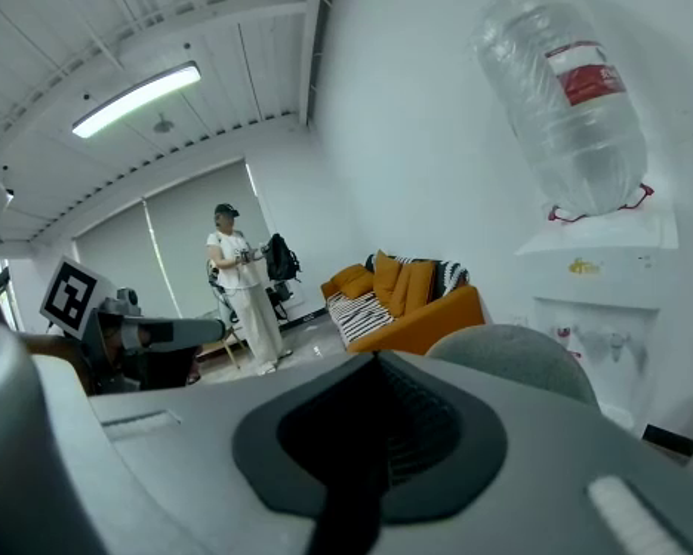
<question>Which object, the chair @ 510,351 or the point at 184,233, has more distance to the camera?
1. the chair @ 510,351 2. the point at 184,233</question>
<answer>2.</answer>
